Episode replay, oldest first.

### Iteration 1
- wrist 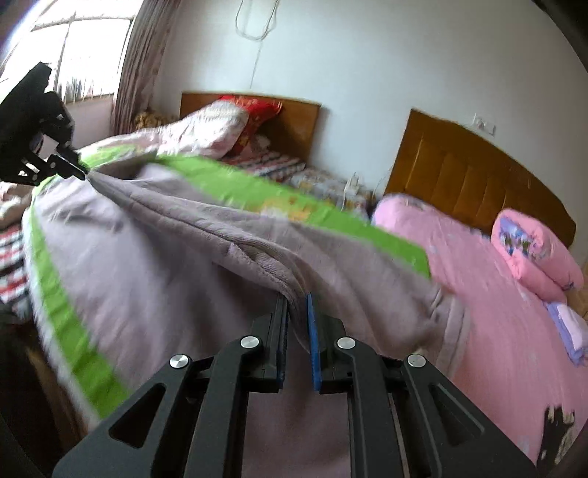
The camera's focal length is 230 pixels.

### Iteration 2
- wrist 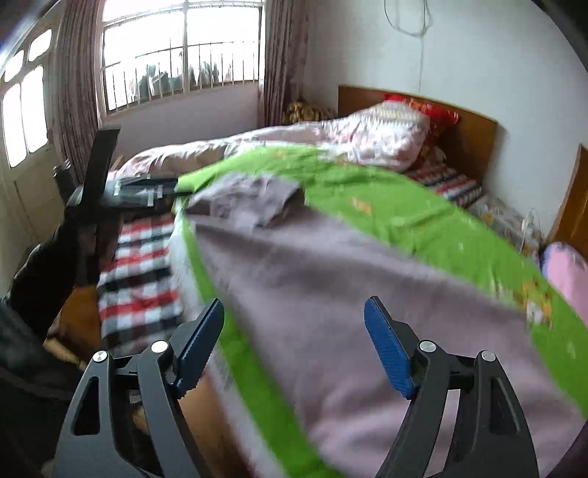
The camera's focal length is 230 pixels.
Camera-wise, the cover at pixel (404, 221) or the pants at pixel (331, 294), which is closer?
The pants
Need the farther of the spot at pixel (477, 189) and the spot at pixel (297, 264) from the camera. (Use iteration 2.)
The spot at pixel (477, 189)
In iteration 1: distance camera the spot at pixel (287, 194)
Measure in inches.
21.1 inches
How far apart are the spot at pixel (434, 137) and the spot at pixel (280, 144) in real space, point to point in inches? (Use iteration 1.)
44.9 inches
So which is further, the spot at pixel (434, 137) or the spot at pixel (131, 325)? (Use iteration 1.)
The spot at pixel (434, 137)
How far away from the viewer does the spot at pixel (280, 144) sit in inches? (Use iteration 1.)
65.4 inches
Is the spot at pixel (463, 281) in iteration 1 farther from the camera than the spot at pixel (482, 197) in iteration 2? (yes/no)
No
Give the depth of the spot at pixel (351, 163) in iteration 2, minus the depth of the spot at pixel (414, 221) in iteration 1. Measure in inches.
-10.4 inches
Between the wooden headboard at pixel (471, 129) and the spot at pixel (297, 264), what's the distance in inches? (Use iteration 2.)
63.1 inches
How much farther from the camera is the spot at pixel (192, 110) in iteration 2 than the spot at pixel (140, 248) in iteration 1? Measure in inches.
59.2 inches
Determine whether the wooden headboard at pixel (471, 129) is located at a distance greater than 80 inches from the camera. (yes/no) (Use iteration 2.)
No
